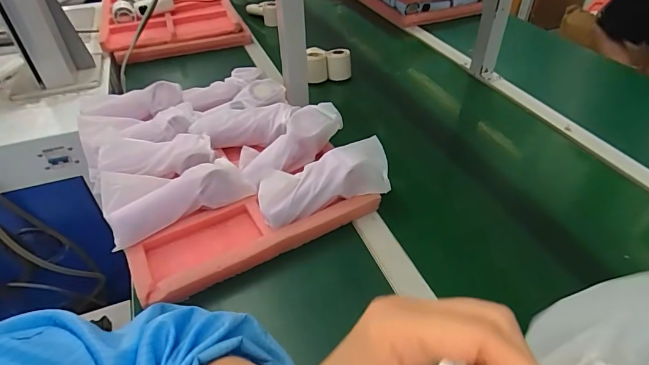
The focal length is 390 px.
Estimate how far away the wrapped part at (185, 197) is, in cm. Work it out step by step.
Edges: (104, 218), (233, 164)
Actual size: about 18.5 cm
Size in pixels = sqrt((233 - 104)^2 + (218 - 164)^2) = 140 px
Distance from the camera = focal length * actual size / size in pixels = 390 * 18.5 / 140 = 51.5 cm
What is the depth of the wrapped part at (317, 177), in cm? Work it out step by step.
Edges: (258, 203), (387, 162)
Actual size: about 18.9 cm
Size in pixels = sqrt((387 - 258)^2 + (203 - 162)^2) = 135 px
Distance from the camera = focal length * actual size / size in pixels = 390 * 18.9 / 135 = 54.6 cm
